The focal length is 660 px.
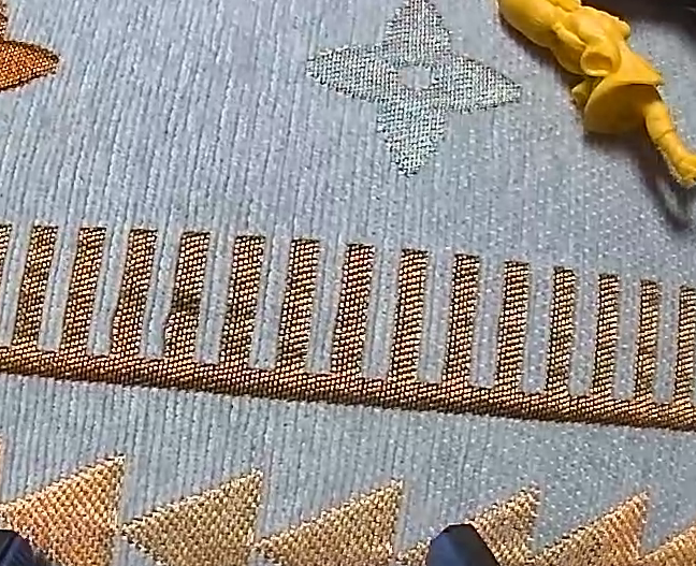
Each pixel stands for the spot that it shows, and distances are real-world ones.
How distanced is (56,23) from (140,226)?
0.182 feet

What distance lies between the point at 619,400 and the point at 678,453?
20 mm

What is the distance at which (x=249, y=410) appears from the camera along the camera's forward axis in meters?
0.12

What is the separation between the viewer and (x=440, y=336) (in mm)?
127

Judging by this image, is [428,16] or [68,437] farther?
[428,16]

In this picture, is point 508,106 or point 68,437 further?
point 508,106

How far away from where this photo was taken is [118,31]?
134mm

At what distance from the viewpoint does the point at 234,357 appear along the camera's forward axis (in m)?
0.12

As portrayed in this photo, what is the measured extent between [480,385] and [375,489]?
0.03m

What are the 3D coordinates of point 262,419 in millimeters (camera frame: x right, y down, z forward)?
(-16, 26, 122)

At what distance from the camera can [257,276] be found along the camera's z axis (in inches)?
4.96

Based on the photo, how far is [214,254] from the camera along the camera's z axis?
0.13 metres

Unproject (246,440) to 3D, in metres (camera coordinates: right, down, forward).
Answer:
(-0.019, 0.030, 0.121)

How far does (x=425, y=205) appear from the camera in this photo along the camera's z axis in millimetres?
132

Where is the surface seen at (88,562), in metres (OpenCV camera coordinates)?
(-0.049, 0.054, 0.113)

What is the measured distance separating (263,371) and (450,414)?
0.04 m

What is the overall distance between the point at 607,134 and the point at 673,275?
0.03 m

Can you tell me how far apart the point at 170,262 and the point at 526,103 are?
3.28 inches

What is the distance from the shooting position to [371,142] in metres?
0.13

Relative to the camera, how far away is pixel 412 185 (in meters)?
0.13
